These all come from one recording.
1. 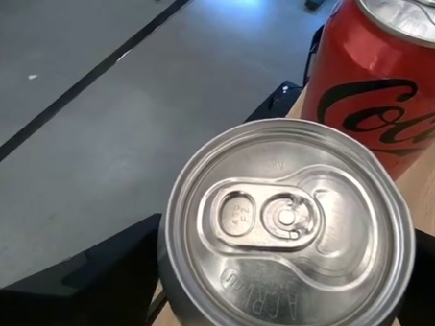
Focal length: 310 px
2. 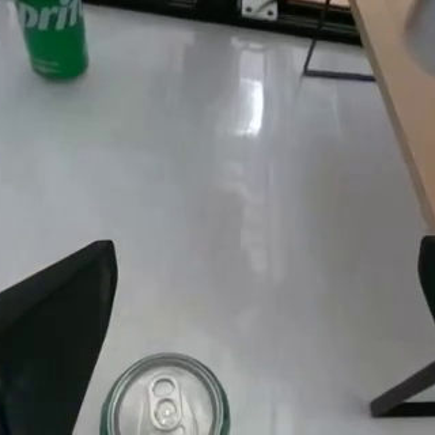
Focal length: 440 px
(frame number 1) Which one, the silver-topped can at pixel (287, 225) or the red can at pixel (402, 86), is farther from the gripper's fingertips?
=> red can
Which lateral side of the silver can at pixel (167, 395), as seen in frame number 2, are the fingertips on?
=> right
